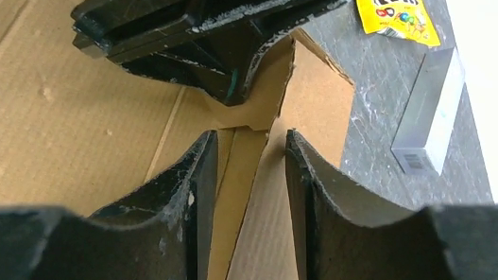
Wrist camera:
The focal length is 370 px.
Query: To reach where the box at (50, 86) sits, must the yellow candy packet move closer to the camera or farther from the camera?
Result: Closer.
Query: Which direction should the gripper move sideways to line up with the yellow candy packet?
Result: Right.
Query: Say the robot moves its gripper 9 cm forward in the direction it's pointing. Would the fingertips end up short of where they'd be level with the grey bar?
Result: Yes.
Query: In the image, should the yellow candy packet move up or down to reach the box at (50, 86)?
Result: Down.
